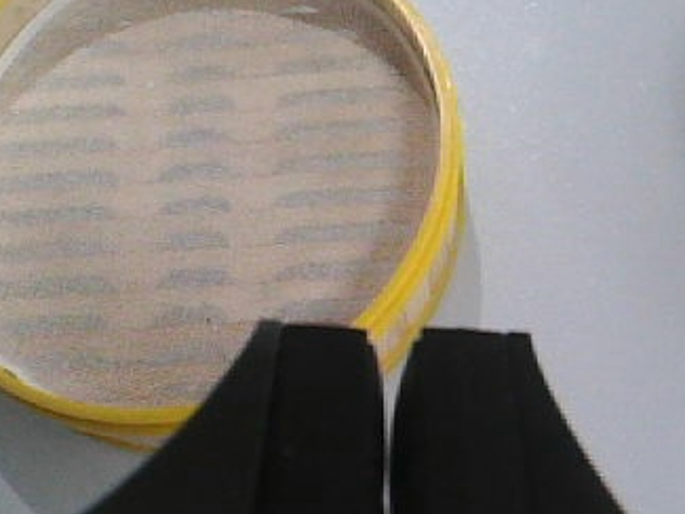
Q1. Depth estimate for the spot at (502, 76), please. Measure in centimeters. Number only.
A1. 46.6

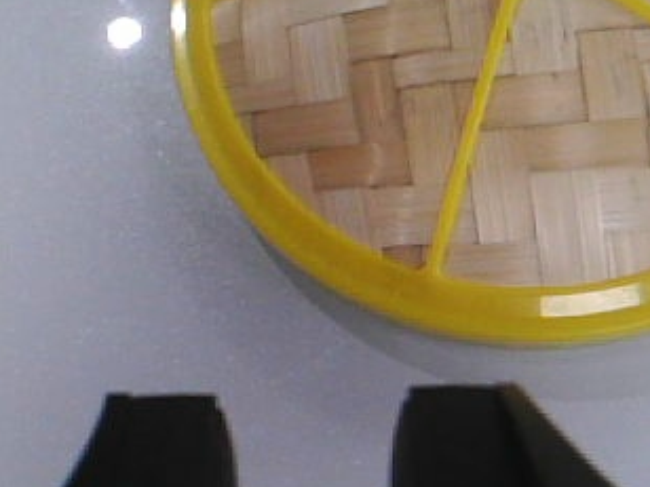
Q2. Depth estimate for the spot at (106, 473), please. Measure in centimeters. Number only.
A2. 9.5

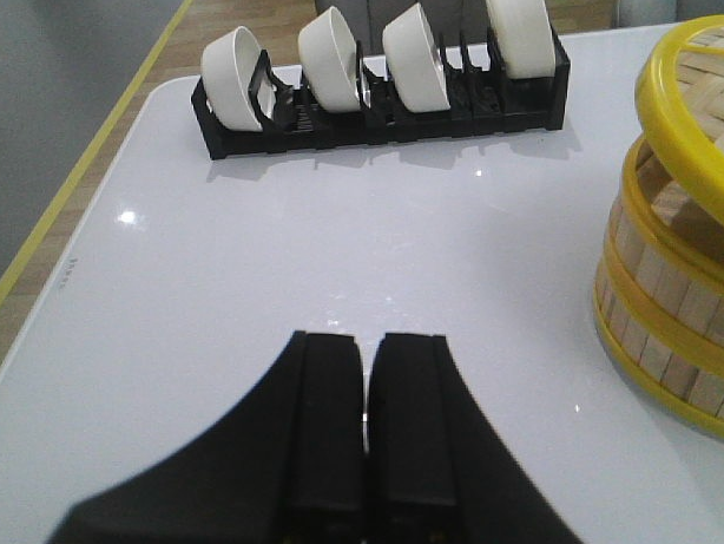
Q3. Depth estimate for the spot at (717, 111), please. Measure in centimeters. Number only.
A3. 31.1

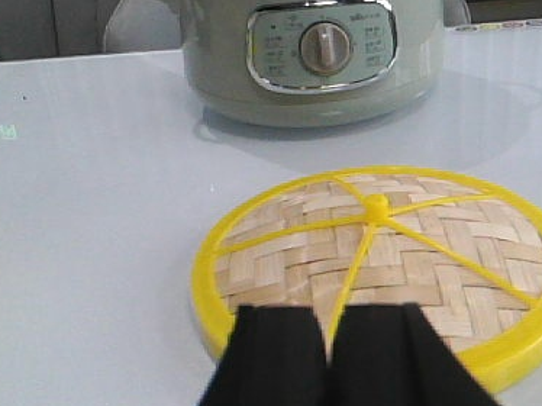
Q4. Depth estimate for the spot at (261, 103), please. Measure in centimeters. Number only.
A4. 59.2

